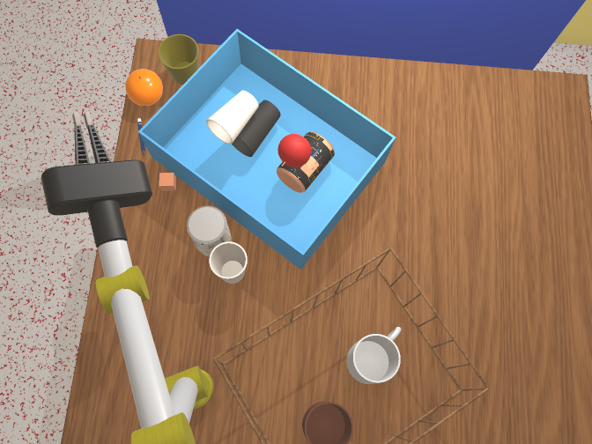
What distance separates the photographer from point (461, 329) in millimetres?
1107

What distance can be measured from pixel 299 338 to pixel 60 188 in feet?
1.72

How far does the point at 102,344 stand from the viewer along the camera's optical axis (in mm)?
1080

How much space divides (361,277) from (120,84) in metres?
1.42

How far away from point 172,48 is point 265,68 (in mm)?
208

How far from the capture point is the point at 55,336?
1837 mm

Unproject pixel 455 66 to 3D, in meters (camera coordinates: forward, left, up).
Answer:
(1.288, -0.367, 0.357)

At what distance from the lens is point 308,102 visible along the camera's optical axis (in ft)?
3.97

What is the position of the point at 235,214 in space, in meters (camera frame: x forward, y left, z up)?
(1.115, 0.120, 0.015)

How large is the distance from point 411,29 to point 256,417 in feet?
3.48

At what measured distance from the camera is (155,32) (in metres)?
2.20

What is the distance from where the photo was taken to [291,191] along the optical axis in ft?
3.88

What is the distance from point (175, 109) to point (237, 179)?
0.619 feet

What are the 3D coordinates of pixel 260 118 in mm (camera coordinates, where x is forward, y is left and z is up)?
(1161, 74, 214)

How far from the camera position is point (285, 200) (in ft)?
3.86

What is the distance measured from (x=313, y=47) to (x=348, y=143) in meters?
0.51

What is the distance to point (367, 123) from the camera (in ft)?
3.66

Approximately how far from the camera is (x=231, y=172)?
1.19 metres
